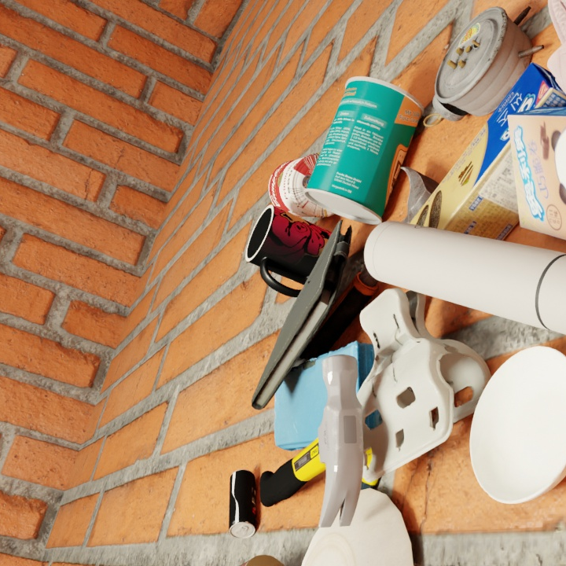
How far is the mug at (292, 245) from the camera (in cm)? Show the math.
Endpoints: (303, 219), (269, 286)
Actual size ≈ 9.9 cm
Size in pixels = √((303 − 269)² + (286 − 219)²) = 75 px
Focal length ≈ 720 px
Depth = focal length × actual size ÷ size in pixels = 720 × 9.9 ÷ 75 = 95.0 cm
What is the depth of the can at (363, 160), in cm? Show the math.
Endpoints: (389, 83), (338, 216)
Actual size ≈ 16.9 cm
Size in pixels = √((389 − 338)² + (216 − 83)²) = 142 px
Depth = focal length × actual size ÷ size in pixels = 720 × 16.9 ÷ 142 = 85.7 cm
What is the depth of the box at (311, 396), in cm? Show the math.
Endpoints: (370, 344), (276, 445)
Actual size ≈ 14.2 cm
Size in pixels = √((370 − 276)² + (445 − 344)²) = 138 px
Depth = focal length × actual size ÷ size in pixels = 720 × 14.2 ÷ 138 = 74.1 cm
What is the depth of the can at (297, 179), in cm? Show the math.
Endpoints: (306, 155), (321, 218)
Actual size ≈ 9.3 cm
Size in pixels = √((321 − 306)² + (218 − 155)²) = 65 px
Depth = focal length × actual size ÷ size in pixels = 720 × 9.3 ÷ 65 = 103.0 cm
